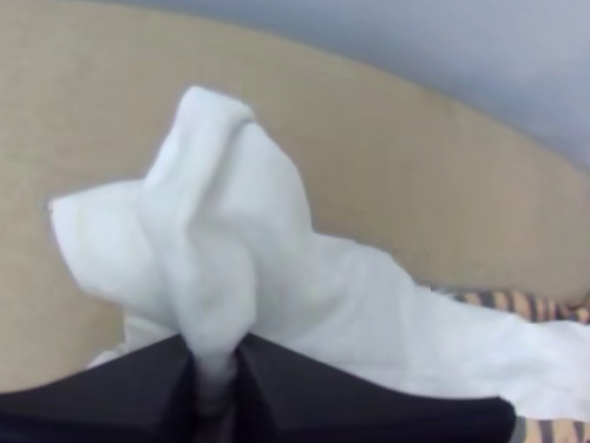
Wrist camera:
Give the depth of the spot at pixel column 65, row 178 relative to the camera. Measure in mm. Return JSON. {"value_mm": 204}
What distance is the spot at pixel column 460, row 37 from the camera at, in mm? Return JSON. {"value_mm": 330}
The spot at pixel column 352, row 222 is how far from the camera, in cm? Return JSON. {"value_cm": 27.0}
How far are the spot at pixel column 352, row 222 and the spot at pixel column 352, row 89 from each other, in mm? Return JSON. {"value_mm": 112}
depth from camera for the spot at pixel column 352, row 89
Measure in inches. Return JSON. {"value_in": 12.2}
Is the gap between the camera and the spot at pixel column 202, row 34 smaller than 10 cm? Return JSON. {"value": false}
